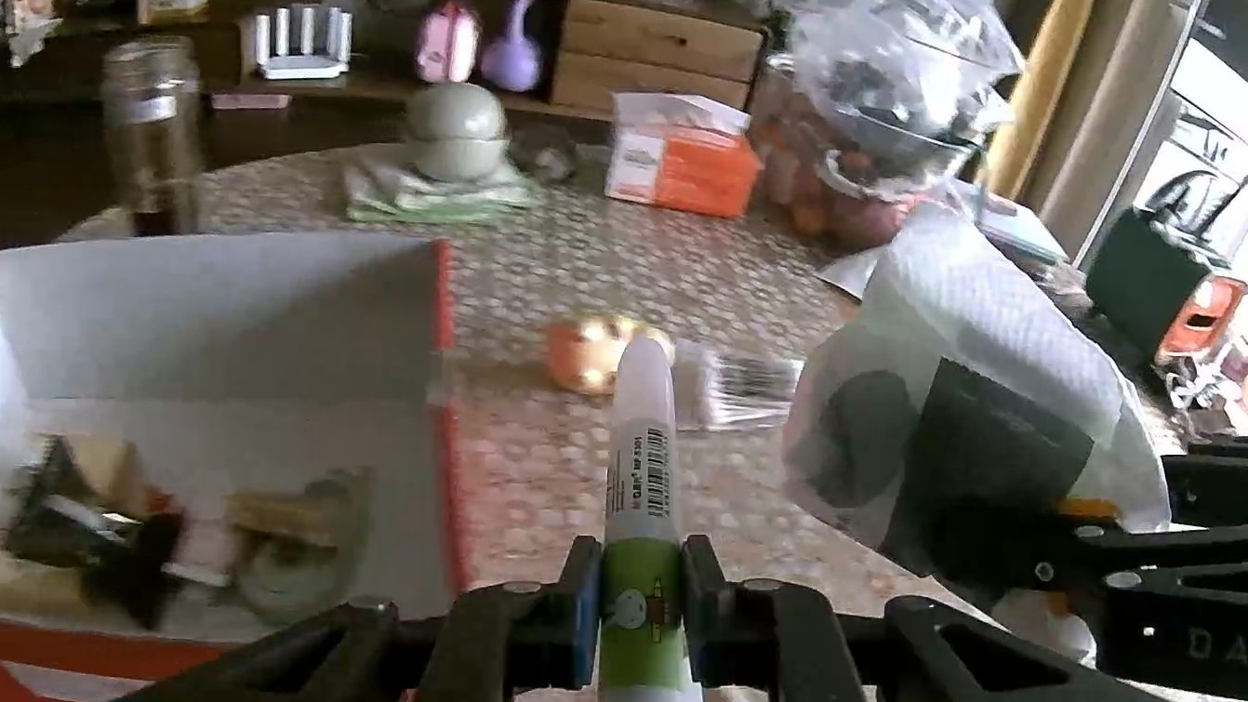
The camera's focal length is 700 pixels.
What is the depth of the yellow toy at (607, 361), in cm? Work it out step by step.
Actual span ≈ 4.8 cm
Edges: (607, 313), (607, 395)
Apparent span = 395 - 313 = 82 px
Distance = focal length · actual span / apparent span = 700 · 4.8 / 82 = 41.0 cm
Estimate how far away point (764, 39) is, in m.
1.628
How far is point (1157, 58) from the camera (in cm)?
126.5
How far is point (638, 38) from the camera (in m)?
1.591
